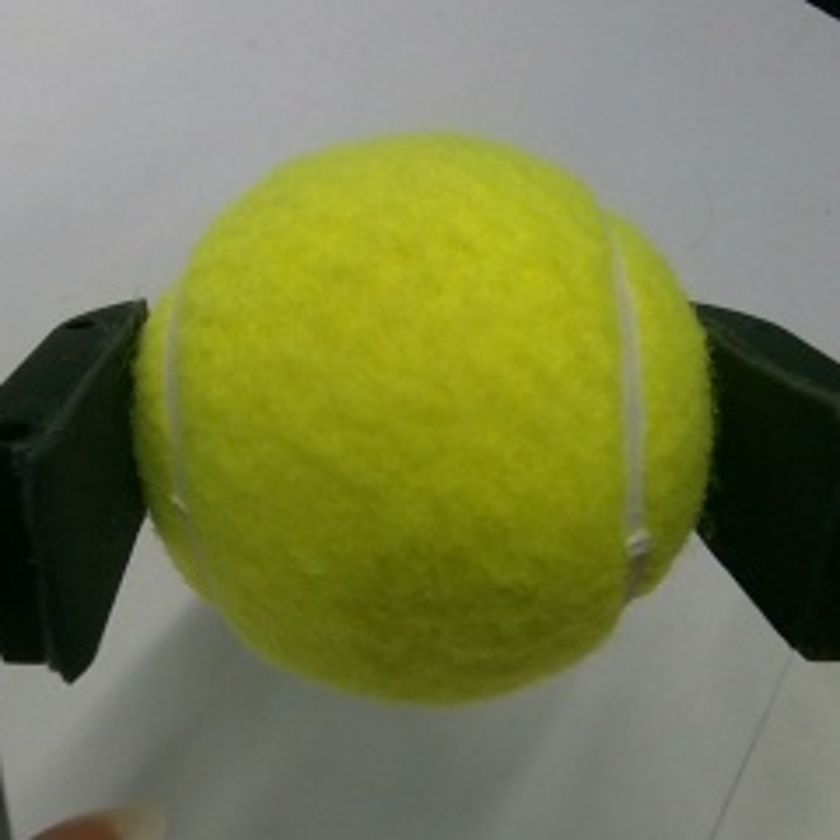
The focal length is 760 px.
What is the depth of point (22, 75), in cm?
20.8
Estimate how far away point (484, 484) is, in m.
0.057
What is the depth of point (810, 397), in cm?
8.0
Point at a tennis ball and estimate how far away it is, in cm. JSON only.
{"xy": [425, 390], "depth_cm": 5.6}
